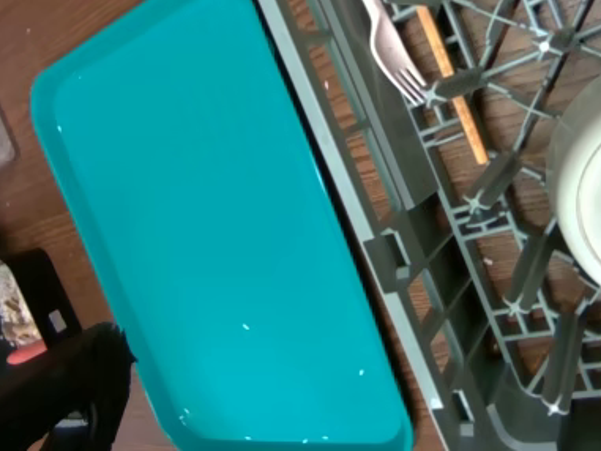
is the fork on the gripper's right side
yes
How far should the fingers shift up or down, in the wrist frame, to be in line with the fork (meters)? Use a full sentence.
In the tool frame, the up-or-down offset from the tool line to the fork is 0.004 metres up.
depth of the fork
Give it in meters. Use a full sentence.
The camera is separated from the fork by 0.303 metres.
